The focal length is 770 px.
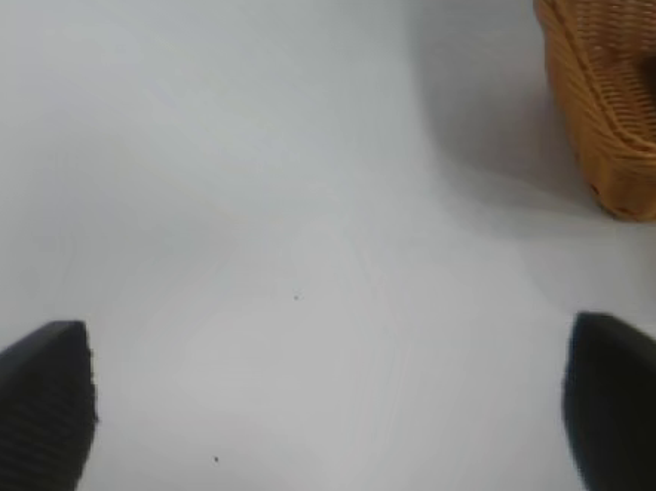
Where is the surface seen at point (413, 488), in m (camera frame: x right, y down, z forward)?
(0.038, 0.109, 0.350)

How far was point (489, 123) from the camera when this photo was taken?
1.650 feet

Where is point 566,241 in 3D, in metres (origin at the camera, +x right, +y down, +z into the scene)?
(0.137, -0.003, 0.440)

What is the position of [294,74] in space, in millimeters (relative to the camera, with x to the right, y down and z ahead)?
(-23, -119, 531)

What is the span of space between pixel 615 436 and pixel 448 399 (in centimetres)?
27.5

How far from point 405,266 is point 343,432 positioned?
0.345 feet

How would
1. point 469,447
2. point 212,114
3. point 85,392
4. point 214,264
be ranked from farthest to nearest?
point 212,114, point 214,264, point 469,447, point 85,392

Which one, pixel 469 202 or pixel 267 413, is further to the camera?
pixel 469 202

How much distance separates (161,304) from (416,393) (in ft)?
0.463

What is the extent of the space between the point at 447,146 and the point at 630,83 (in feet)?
0.439

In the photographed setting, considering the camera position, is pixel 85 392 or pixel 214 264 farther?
pixel 214 264

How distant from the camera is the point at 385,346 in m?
0.395

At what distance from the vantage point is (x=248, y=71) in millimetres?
532

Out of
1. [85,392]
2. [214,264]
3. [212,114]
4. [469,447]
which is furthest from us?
[212,114]

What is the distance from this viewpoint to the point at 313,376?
1.261 ft

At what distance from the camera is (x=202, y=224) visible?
0.445 meters

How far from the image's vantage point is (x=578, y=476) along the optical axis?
354mm

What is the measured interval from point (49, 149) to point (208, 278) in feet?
0.483

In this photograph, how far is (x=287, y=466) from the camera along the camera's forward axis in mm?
355

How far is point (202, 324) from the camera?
0.402m

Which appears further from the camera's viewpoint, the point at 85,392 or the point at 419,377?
the point at 419,377

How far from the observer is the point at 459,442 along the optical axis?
0.364 m

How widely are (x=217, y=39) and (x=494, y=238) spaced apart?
0.255 metres
